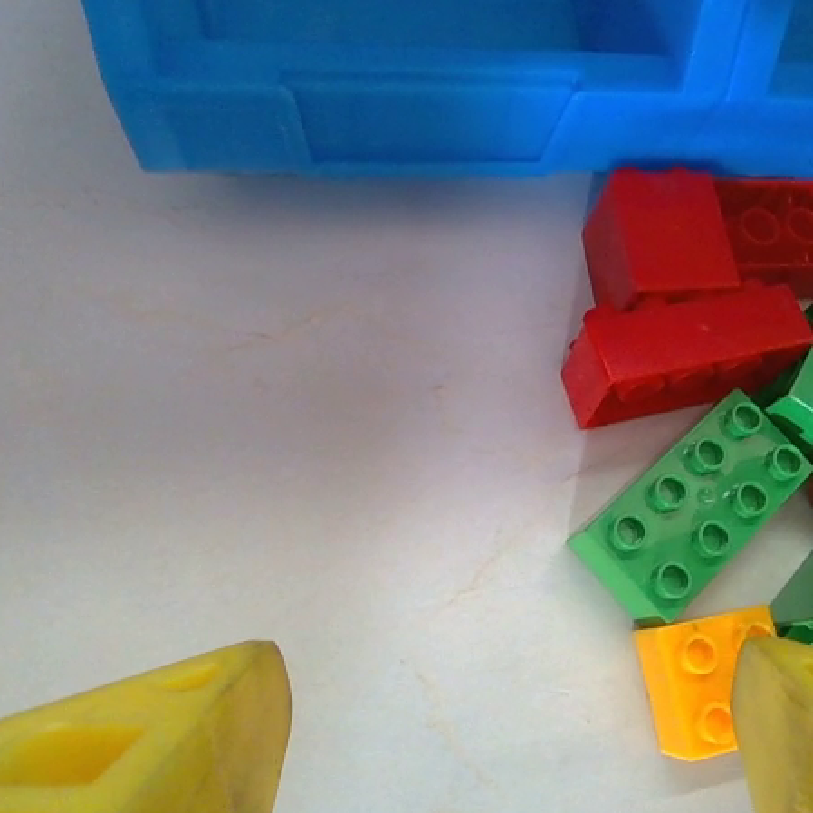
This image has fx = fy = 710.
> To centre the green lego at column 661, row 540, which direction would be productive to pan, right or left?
Right
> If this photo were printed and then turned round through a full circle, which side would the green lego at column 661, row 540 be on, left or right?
Right
